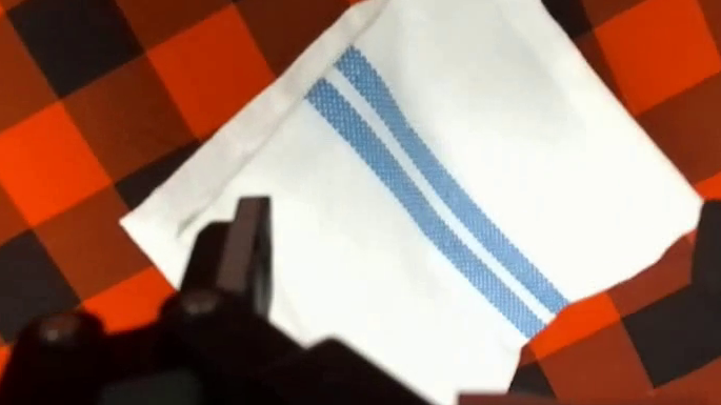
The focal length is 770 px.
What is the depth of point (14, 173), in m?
0.316
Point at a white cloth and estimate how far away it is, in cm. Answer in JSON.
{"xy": [476, 190], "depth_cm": 31.5}
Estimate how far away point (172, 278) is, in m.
0.315
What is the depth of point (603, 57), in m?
0.307
